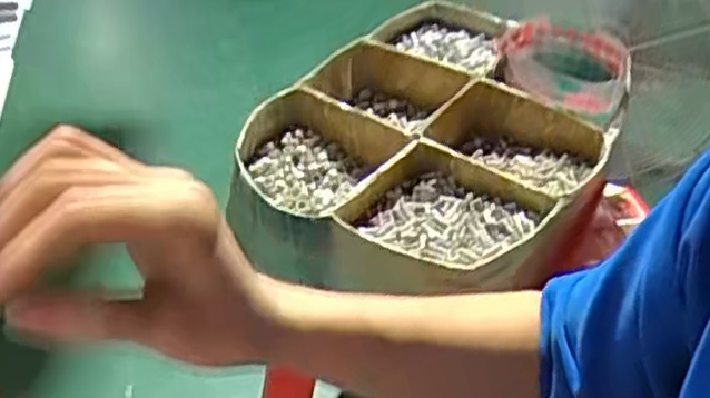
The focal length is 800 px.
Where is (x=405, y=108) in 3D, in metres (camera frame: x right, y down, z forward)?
(0.050, -0.089, 0.777)

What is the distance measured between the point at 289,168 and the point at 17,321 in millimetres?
423

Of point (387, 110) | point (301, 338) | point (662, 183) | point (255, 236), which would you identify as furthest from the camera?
point (662, 183)

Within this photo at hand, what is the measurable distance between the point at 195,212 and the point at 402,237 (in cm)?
32.3

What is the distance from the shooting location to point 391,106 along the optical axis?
0.77 meters

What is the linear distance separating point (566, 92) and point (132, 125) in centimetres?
109.3

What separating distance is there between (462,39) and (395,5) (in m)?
1.43

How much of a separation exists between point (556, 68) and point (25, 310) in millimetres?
597

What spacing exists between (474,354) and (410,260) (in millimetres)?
157

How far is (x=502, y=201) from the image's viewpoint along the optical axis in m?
0.63

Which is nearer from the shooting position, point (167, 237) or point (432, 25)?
point (167, 237)

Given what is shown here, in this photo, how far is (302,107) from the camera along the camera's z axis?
68.5 centimetres

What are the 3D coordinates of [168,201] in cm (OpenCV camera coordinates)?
(-6.7, 0.1, 28.9)

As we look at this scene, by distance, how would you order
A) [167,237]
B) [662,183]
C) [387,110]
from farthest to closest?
[662,183] → [387,110] → [167,237]

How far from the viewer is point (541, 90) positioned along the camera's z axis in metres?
0.71

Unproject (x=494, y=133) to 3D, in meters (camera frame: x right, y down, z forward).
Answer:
(0.129, -0.060, 0.732)

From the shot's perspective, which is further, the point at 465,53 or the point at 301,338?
the point at 465,53

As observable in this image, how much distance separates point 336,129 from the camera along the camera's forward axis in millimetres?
696

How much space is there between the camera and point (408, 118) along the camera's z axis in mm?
752

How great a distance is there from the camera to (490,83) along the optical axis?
2.322 feet

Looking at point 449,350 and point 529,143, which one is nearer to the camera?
point 449,350

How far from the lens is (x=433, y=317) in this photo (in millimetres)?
403

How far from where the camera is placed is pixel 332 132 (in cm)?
69.6
